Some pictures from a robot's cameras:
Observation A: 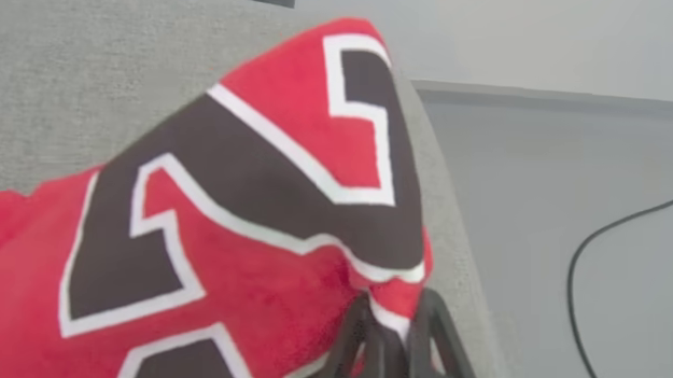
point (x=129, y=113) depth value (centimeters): 29.5
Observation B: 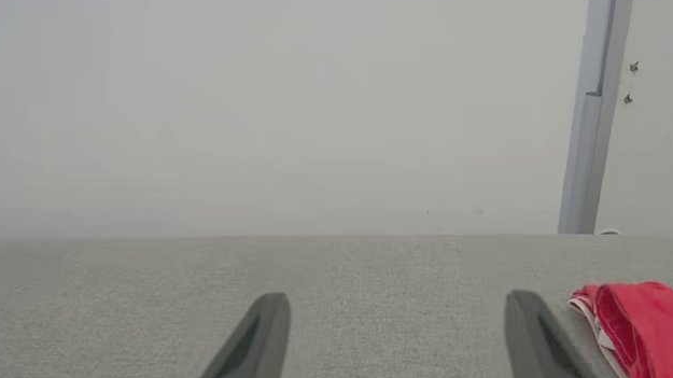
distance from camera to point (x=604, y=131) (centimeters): 64.1
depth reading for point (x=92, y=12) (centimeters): 61.8
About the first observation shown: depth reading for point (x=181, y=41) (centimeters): 33.6
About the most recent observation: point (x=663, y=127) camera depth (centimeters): 64.8
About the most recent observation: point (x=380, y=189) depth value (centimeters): 68.0
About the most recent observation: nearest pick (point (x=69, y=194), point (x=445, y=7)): point (x=445, y=7)
